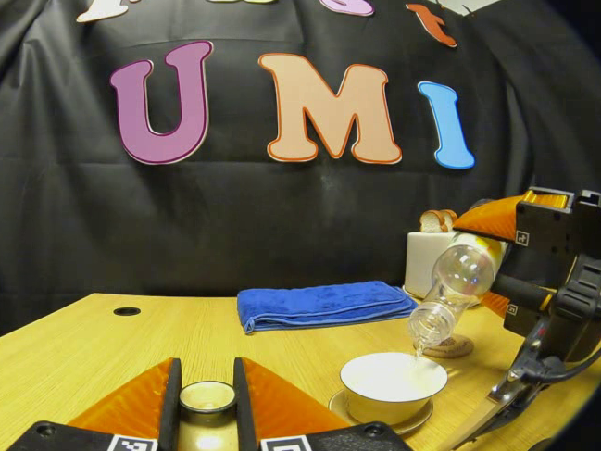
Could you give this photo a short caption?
Robot gripper pouring from a clear bottle

Is the gap between the camera and the table at x=63, y=356 smaller than 100 millimeters? Return a boolean.
false

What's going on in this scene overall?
A gripper on the right tips a clear bottle over a white bowl on a wooden table, while another gripper in the foreground holds a round-topped object. A folded blue towel lies behind them, and colourful letters hang on a black backdrop.

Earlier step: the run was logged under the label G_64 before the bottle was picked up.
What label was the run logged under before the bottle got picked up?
G_64

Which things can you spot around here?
Bowl, bottle, blue towel, grippers, toast-like item, colourful letters, table

